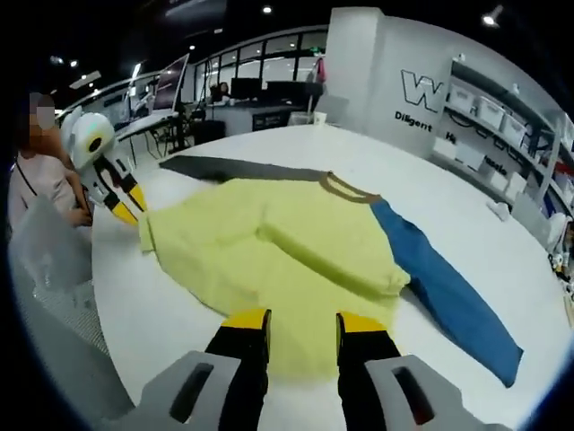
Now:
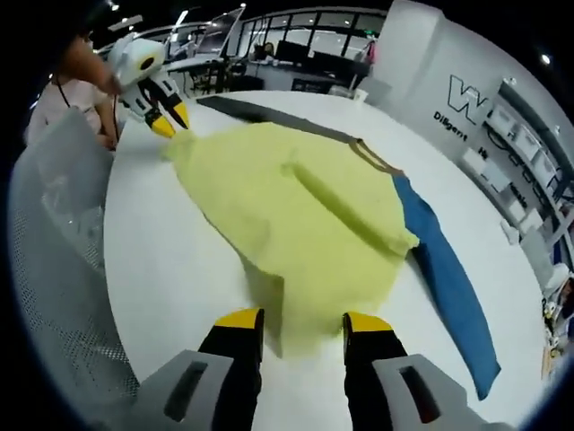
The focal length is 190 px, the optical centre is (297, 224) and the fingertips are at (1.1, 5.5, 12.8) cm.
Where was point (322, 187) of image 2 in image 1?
[301, 247]
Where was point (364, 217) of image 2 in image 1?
[350, 269]
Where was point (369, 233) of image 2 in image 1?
[358, 284]
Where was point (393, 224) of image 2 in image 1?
[381, 264]
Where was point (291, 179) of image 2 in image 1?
[269, 243]
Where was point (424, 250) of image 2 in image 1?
[418, 284]
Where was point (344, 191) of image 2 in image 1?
[324, 244]
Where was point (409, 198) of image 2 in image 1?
[392, 225]
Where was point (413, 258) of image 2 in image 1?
[408, 289]
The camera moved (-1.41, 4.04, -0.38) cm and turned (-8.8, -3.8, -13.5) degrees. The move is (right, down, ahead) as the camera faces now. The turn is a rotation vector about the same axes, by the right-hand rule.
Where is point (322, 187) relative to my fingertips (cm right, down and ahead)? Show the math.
Match in image 1: (301, 247)
Lens distortion: small
With the camera's turn undone = (301, 247) rotated by (8.8, 3.8, 13.5) degrees = (311, 220)
Parallax in y = 220 - 187 = 33 px
Pixels from centre = 220 - 224 = -4 px
Depth = (focal length * move down - pixels from centre * move ahead) / parallax = (190 * 4.04 - (-4) * (-0.38)) / 33 = (767.6 - 1.52) / 33 = 766.08 / 33 = 23.2 cm
Right of the camera = (x - centre x) * depth / focal length = (322 - 297) * 23.2 / 190 = 3.1 cm
Down from the camera = (y - centre y) * depth / focal length = (187 - 224) * 23.2 / 190 = -4.5 cm
Offset = (right, down, depth) - fingertips = (3.1, -4.5, 23.2) - (1.1, 5.5, 12.8) = (2.0, -10.0, 10.4) cm
Between the fingers? no
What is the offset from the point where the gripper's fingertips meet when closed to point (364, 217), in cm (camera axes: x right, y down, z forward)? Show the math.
Match in image 1: (350, 269)
Lens distortion: small
With the camera's turn undone = (350, 269) rotated by (8.8, 3.8, 13.5) degrees = (353, 252)
Parallax in y = 252 - 217 = 35 px
Pixels from centre = 252 - 224 = 28 px
Depth = (focal length * move down - pixels from centre * move ahead) / parallax = (190 * 4.04 - 28 * (-0.38)) / 35 = (767.6 - (-10.64)) / 35 = 778.24 / 35 = 22.2 cm
Right of the camera ≈ 8.2 cm
Down from the camera ≈ -0.8 cm
Offset = (right, down, depth) - fingertips = (8.2, -0.8, 22.2) - (1.1, 5.5, 12.8) = (7.1, -6.3, 9.4) cm
Between the fingers? no
